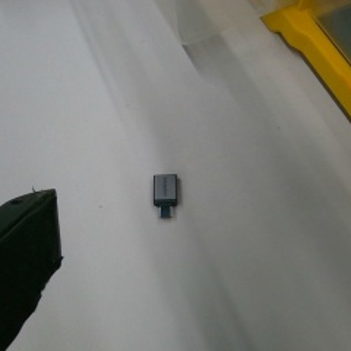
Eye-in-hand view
Is the adapter at (166,192)'s width bigger than 1 inch? (yes/no)
no
Next: overall length of the adapter at (166,192). No need to be exact. Reply in plain English.
It's 1 inch long.
